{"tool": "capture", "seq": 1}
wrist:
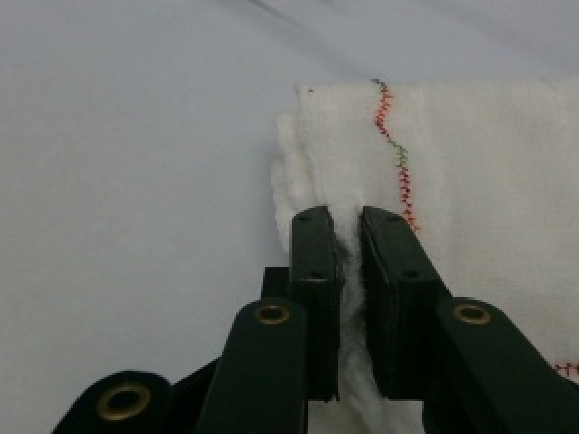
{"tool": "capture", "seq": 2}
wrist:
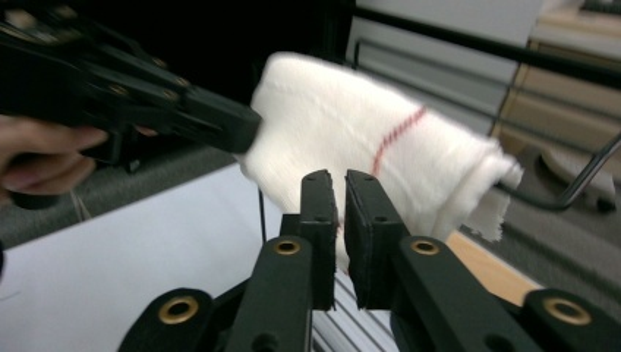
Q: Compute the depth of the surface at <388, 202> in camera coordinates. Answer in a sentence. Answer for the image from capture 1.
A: The picture puts the surface at <388, 202> at a depth of 121 millimetres.
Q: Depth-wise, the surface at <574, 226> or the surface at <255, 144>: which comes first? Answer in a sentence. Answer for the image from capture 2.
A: Of the two, the surface at <574, 226> and the surface at <255, 144>, the one nearest the camera is the surface at <255, 144>.
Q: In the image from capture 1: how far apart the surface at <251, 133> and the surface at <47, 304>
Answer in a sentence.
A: In the real scene, the surface at <251, 133> and the surface at <47, 304> are separated by 91 millimetres, point to point.
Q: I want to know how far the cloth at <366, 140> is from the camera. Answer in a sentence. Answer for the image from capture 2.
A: From the look of it, the cloth at <366, 140> is 141 millimetres from the camera.
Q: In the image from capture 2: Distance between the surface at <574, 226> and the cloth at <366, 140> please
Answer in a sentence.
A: The distance of the surface at <574, 226> from the cloth at <366, 140> is about 1623 millimetres.
